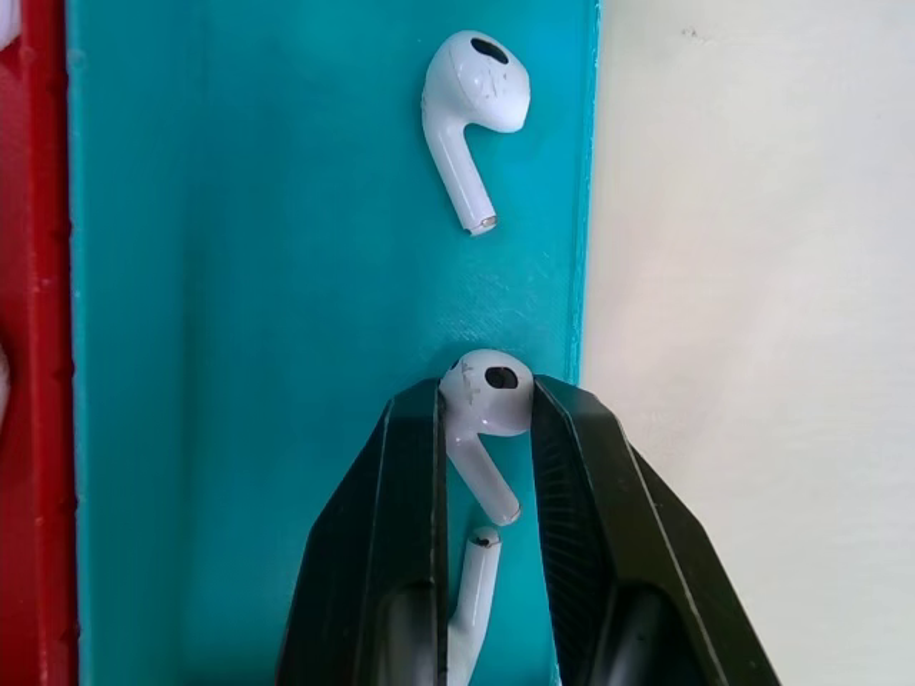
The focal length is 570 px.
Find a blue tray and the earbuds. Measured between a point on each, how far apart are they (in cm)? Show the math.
Blue tray: at (258, 286), depth ~ 10.9 cm
Earbuds: at (483, 402), depth ~ 9.4 cm
Offset in the image plane ~ 4.7 cm
Depth offset = 10.9 - 9.4 = 1.5 cm
Straight-line distance = sqrt(offset in the image plane**2 + depth offset**2) = sqrt(4.7**2 + 1.5**2) = 4.9 cm
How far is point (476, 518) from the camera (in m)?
0.113
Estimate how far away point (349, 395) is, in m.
0.109
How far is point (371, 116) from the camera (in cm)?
10.8
